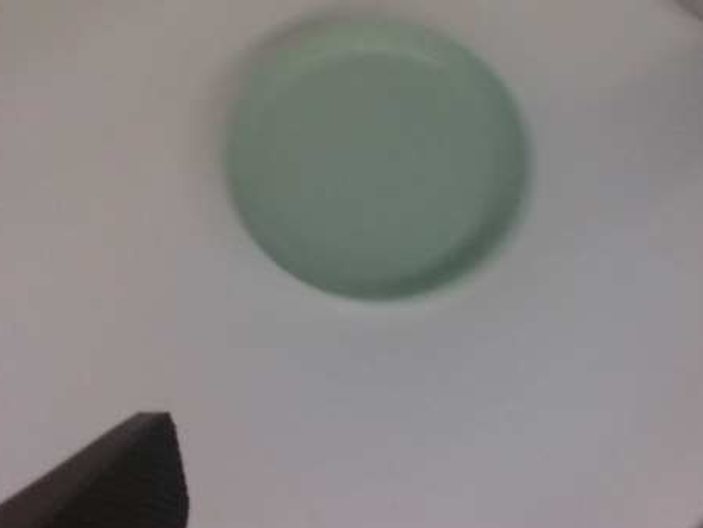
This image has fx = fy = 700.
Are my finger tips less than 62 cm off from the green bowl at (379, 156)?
yes
